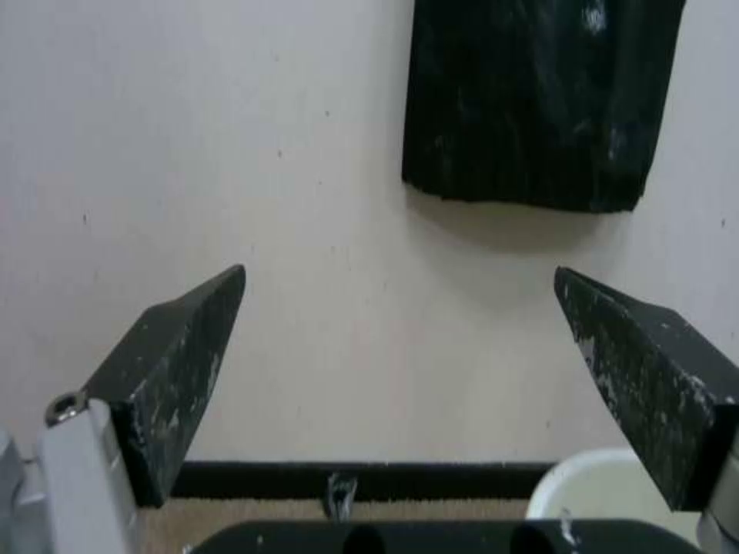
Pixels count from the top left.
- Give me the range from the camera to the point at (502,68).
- 41.0 centimeters.
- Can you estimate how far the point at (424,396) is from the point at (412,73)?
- 35.4 centimeters.
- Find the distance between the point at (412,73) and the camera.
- 43.6 centimeters.
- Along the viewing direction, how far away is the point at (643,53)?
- 40.7 centimeters.
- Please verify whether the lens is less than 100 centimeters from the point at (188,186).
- Yes.
